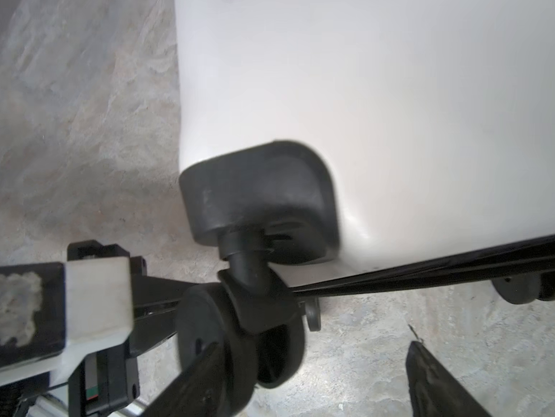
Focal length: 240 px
Viewing this photo upside down, on which side of the caster located at (548, 287) does the black wheel located at (313, 314) appear: right or left? Answer: Right
With x counting up from the image's left edge, would assigning the caster located at (548, 287)'s x to the black wheel located at (313, 314) by mistake give an x that is too large or too small? Answer: Too large
